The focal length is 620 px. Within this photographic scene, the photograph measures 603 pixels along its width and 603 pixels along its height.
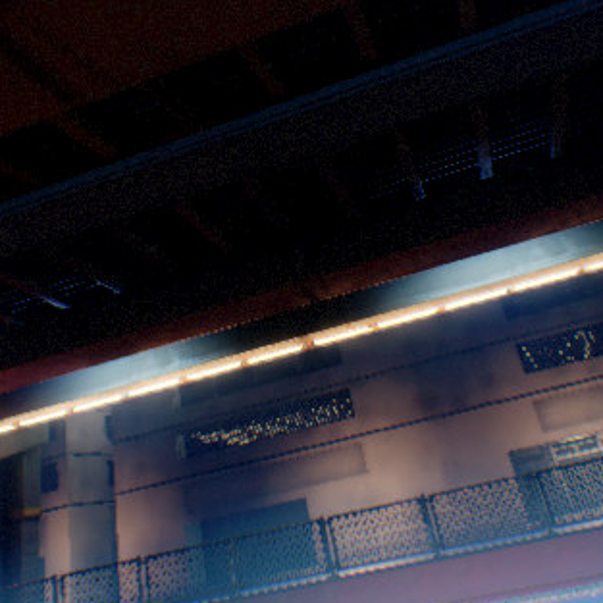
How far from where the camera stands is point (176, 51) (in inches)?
282

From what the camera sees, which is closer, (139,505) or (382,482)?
(382,482)

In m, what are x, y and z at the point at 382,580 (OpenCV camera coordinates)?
(1.80, 5.98, 14.88)

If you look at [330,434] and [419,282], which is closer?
[419,282]

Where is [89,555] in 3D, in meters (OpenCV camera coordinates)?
(-13.10, 15.22, 41.54)

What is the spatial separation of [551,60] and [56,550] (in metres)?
39.7

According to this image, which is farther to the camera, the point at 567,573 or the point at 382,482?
the point at 382,482

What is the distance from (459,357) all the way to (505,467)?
19.4 ft

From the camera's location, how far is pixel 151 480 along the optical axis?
1564 inches

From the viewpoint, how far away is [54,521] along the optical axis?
4074cm

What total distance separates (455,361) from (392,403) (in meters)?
4.30

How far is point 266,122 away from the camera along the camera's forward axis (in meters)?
13.6

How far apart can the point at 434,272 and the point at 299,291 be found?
5.85 meters

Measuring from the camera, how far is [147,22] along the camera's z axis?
6.63m

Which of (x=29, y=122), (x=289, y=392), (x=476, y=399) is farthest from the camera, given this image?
(x=289, y=392)

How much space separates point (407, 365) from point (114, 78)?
3080cm

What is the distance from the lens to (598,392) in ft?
109

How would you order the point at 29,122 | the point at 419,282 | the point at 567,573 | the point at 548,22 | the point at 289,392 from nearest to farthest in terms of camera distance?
the point at 29,122
the point at 548,22
the point at 567,573
the point at 419,282
the point at 289,392

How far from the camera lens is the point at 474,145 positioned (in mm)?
13856

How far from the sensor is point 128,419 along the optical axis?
4114 centimetres

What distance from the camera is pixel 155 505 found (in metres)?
39.3

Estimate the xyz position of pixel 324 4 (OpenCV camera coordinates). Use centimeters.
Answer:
(28, -356, 687)

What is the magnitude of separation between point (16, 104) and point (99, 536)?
40253 mm
